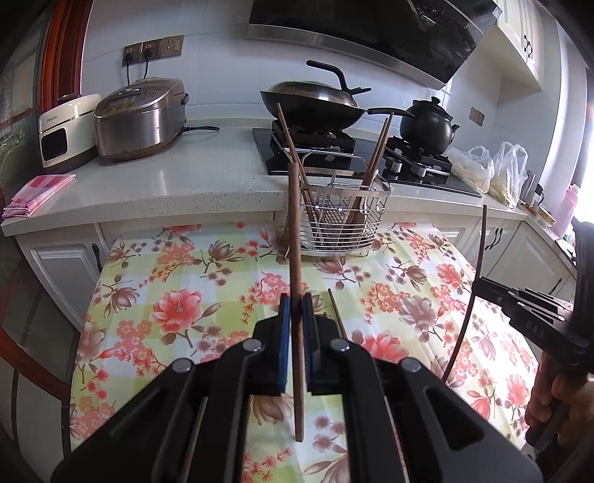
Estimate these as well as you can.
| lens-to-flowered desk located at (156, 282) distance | 0.318 m. |
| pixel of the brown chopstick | (294, 237) |
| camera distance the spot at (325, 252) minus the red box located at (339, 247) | Not in this picture. |
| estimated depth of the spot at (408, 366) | 0.063 m. |
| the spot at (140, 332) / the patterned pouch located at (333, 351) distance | Not visible. |
